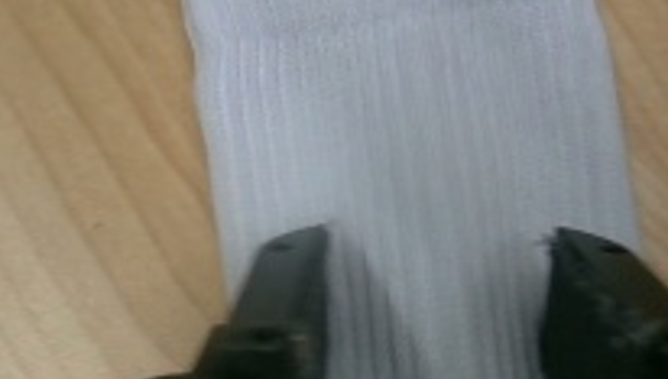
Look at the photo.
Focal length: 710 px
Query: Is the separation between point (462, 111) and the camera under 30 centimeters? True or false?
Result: true
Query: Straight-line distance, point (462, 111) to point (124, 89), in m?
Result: Approximately 0.059 meters.
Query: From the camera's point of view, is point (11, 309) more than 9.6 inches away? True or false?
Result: false
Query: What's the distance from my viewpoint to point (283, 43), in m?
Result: The camera is 0.129 meters from point (283, 43).
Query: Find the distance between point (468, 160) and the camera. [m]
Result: It's about 0.120 meters away.
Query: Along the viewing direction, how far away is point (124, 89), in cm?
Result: It's about 12.7 centimeters away.
